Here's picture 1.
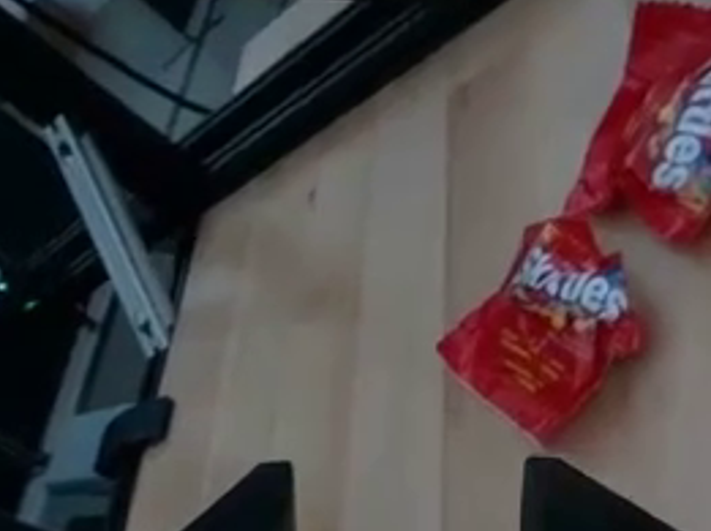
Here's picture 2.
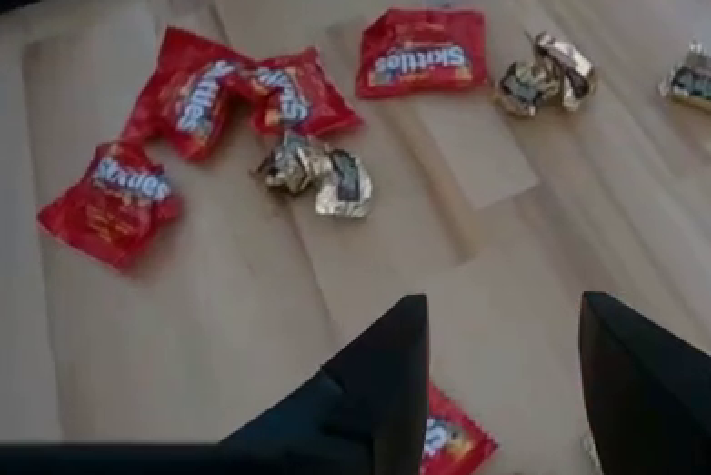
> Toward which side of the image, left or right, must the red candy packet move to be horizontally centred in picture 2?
right
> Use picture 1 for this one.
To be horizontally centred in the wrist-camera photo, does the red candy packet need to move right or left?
left
